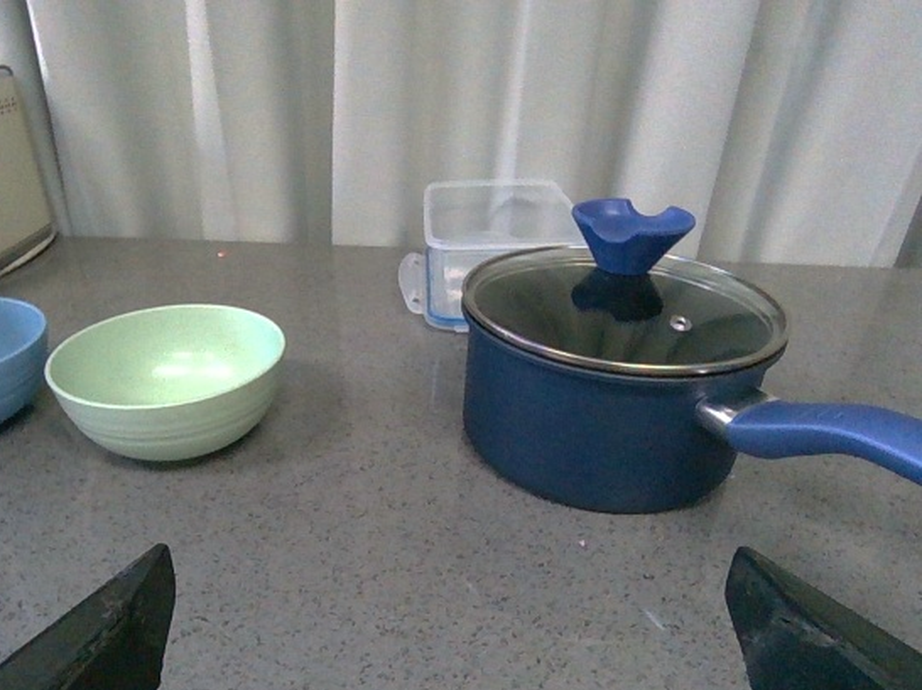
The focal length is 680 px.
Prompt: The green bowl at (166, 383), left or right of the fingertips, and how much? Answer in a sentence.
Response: Relative to the jaws, the side-to-side position of the green bowl is 148mm left.

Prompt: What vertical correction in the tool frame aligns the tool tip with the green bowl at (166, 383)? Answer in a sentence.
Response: For the arm to point straight at the green bowl at (166, 383), its up/down shift in the tool frame is 130mm down.

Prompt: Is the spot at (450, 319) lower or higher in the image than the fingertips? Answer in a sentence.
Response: The spot at (450, 319) is higher in the image.

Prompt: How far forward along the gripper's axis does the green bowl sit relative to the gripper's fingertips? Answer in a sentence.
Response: The green bowl lies ahead of the gripper tips, along the gripper axis, by 307mm.

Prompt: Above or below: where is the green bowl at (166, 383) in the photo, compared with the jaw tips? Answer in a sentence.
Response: The green bowl at (166, 383) appears above the jaw tips in the photo.

